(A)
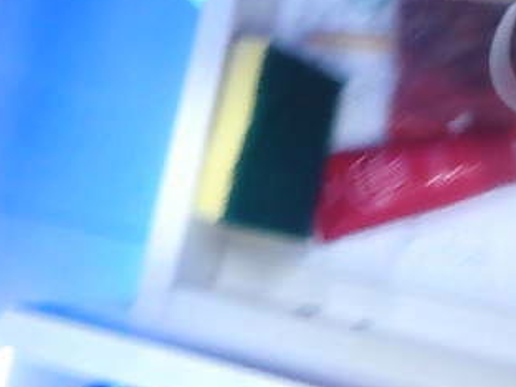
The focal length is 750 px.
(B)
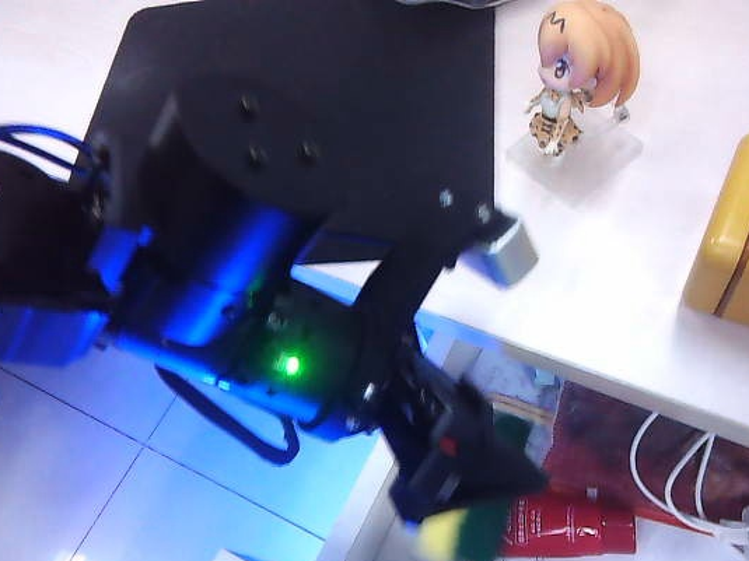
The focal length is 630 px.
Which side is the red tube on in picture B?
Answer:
Right.
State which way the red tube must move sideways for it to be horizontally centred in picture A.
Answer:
Left.
